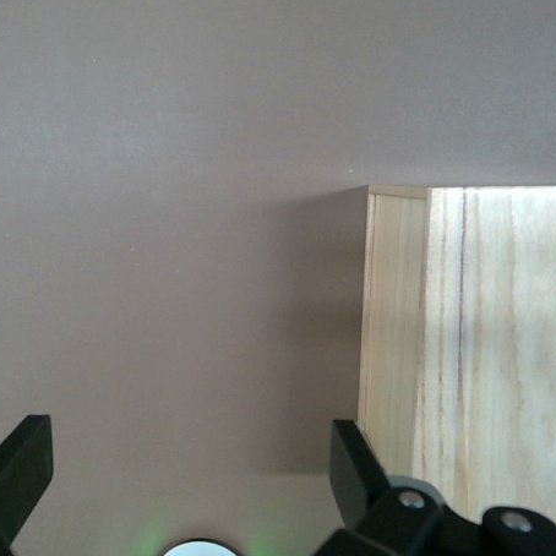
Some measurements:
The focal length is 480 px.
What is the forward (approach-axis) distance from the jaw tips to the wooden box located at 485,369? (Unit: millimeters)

256 millimeters

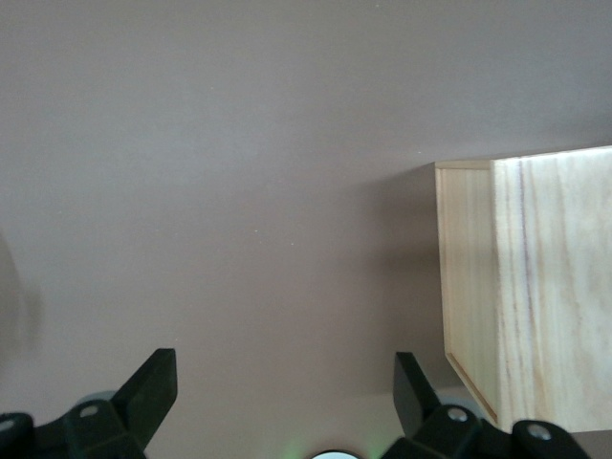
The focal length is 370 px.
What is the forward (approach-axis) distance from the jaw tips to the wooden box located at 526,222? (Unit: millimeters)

250 millimeters

